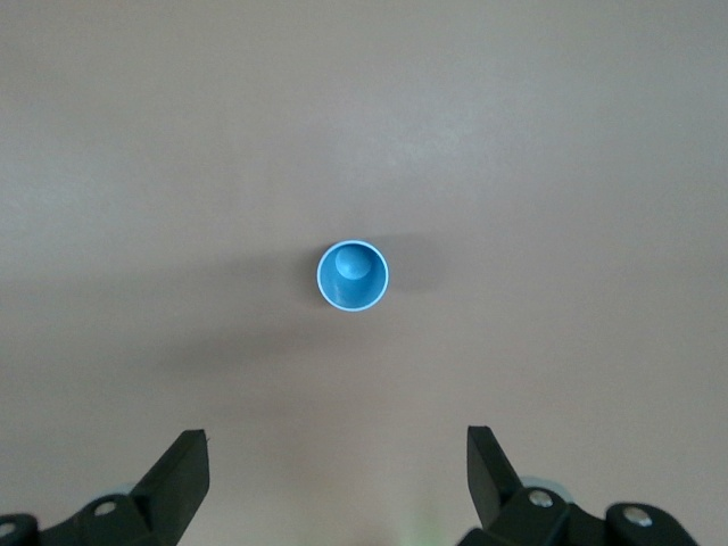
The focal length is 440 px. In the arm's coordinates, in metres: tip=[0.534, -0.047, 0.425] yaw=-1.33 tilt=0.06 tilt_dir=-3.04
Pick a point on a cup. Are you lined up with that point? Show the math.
Cup: pixel (353, 275)
Spot straight below the gripper: (357, 265)
Gap right in the picture ≈ -0.006 m
Gap up in the picture ≈ -0.013 m
Picture right, in the arm's axes = (cos(yaw), sin(yaw)) = (cos(-1.33), sin(-1.33)) = (0.238, -0.971)
Picture up, in the arm's axes = (-sin(yaw), cos(yaw)) = (0.971, 0.238)
Move = gap right * picture right + gap up * picture up = -0.006 * (0.238, -0.971) + (-0.013) * (0.971, 0.238) = (-0.014, 0.003) m
New position = tip + move = (0.534, -0.047) + (-0.014, 0.003) = (0.520, -0.044) m
Distance to move = sqrt((-0.014)^2 + 0.003^2) = 0.014 m
Lined up (within 0.02 m)? 0.014 < 0.02, so yes
